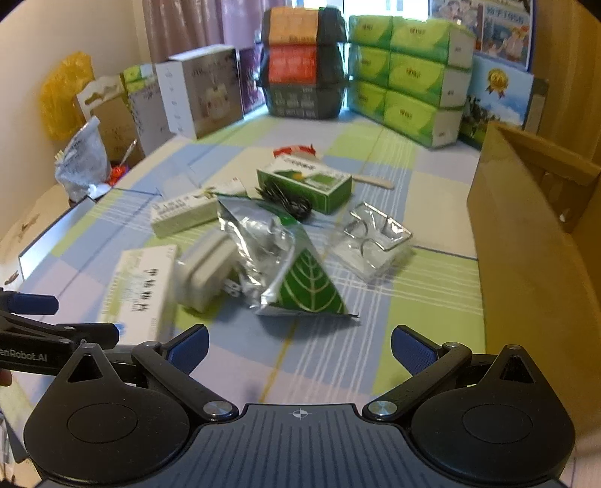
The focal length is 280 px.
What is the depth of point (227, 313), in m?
0.247
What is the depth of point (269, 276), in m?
0.222
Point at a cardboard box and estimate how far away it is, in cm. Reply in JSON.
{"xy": [199, 82], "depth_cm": 44.4}
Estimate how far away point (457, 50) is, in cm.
31.5
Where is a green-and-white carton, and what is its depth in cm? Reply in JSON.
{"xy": [326, 187], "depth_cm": 32.4}
